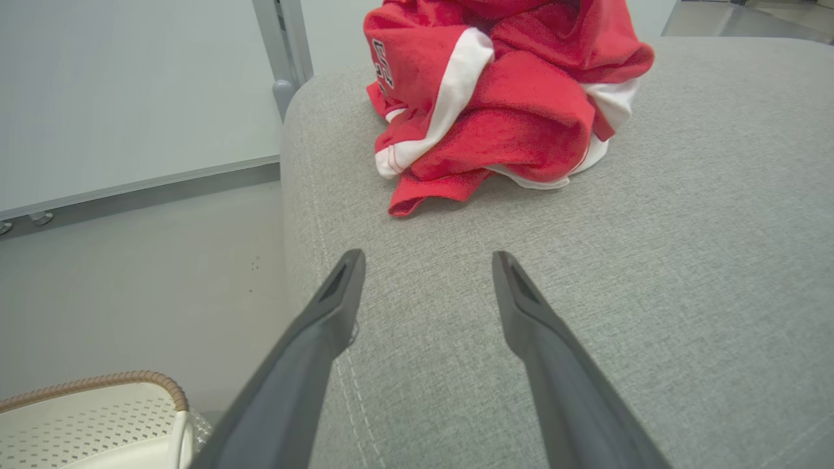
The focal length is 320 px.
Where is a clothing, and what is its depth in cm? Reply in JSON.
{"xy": [515, 98], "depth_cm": 16.4}
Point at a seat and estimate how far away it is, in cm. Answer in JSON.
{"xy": [651, 261], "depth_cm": 17.1}
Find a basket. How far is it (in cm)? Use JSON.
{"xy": [98, 381], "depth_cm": 31.2}
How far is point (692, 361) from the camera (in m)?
0.141
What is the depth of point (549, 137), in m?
0.173
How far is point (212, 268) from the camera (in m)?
0.601
